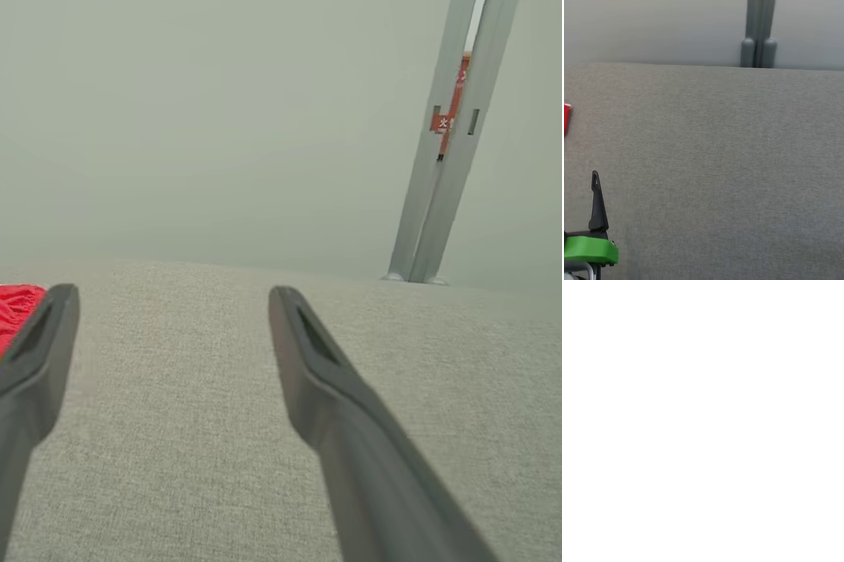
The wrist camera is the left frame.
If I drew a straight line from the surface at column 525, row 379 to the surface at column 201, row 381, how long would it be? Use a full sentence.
Taking depth into account, the surface at column 525, row 379 and the surface at column 201, row 381 are 22.4 cm apart.
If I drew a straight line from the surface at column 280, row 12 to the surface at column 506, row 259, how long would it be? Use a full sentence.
Taking depth into account, the surface at column 280, row 12 and the surface at column 506, row 259 are 50.0 cm apart.
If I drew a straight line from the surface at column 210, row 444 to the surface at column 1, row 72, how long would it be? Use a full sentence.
Taking depth into account, the surface at column 210, row 444 and the surface at column 1, row 72 are 69.2 cm apart.
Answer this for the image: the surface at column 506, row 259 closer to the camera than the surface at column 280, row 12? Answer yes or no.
no
